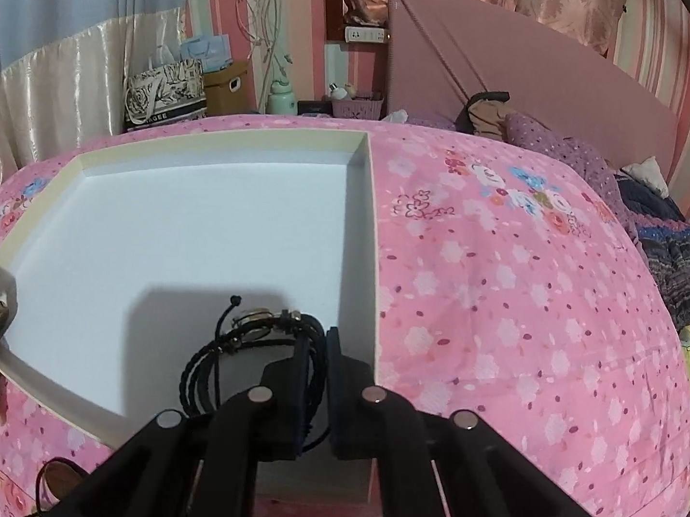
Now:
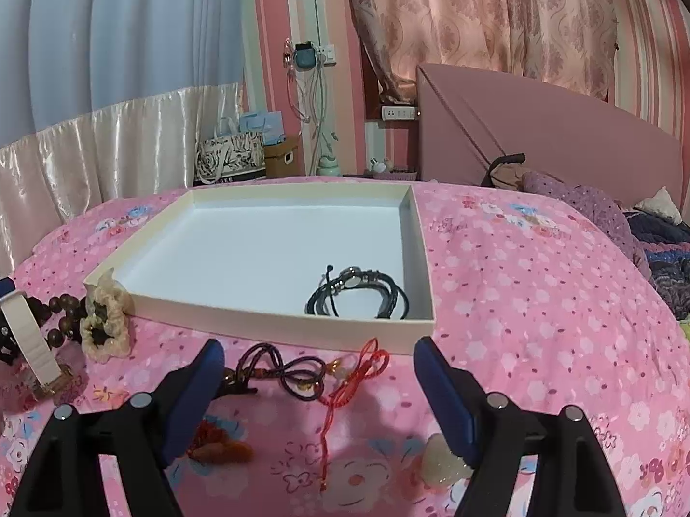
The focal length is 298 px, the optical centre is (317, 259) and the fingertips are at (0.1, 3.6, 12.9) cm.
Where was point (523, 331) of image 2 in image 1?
[523, 435]
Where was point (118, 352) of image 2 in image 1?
out of view
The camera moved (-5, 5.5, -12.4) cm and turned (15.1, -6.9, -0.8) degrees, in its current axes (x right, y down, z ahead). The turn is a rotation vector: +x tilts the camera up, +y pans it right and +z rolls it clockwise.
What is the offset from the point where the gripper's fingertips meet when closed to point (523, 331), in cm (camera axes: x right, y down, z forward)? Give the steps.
Match in image 1: (523, 435)
Lens distortion: too large to triangulate
Depth by eye: about 18.3 cm
Right of the camera: about 15.8 cm
Down from the camera: about 5.5 cm
From the fingertips = (right, down, depth) - fingertips = (15.8, 5.5, 18.3) - (0.1, 3.6, 12.9) = (15.7, 1.9, 5.4) cm
Between the fingers? no
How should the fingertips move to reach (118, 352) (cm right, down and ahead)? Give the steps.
Match in image 1: out of view, so can't triangulate
Depth by eye: about 19.5 cm
Right of the camera: about -16.3 cm
Down from the camera: about 7.6 cm
From the fingertips = (right, down, depth) - fingertips = (-16.3, 7.6, 19.5) - (0.1, 3.6, 12.9) = (-16.4, 4.0, 6.6) cm
Between the fingers? no
